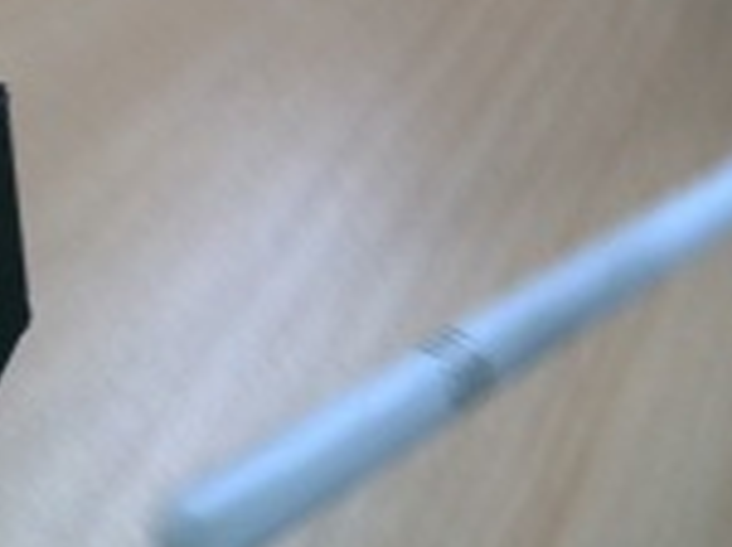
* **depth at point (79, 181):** 231 millimeters
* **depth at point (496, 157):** 250 millimeters
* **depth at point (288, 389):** 209 millimeters
